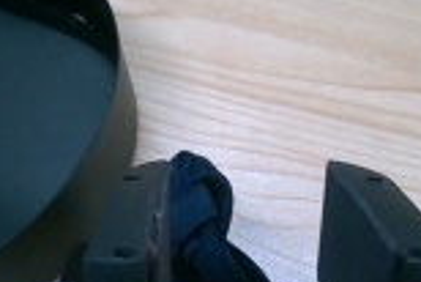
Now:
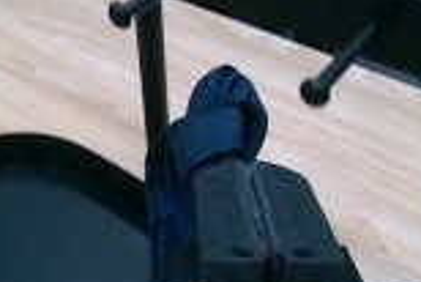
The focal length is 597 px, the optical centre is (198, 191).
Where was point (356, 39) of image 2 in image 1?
out of view
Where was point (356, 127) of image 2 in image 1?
out of view
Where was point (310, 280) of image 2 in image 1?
on the gripper
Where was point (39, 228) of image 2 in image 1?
out of view
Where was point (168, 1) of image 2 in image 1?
out of view
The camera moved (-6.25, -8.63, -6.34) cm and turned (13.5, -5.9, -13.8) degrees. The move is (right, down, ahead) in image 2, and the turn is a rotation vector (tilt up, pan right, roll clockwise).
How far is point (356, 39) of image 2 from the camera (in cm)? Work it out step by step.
Match in image 1: out of view, so can't triangulate
Depth by eye ≈ 16.7 cm
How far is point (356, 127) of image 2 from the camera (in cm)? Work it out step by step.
Match in image 1: out of view, so can't triangulate
Depth by eye ≈ 43.6 cm
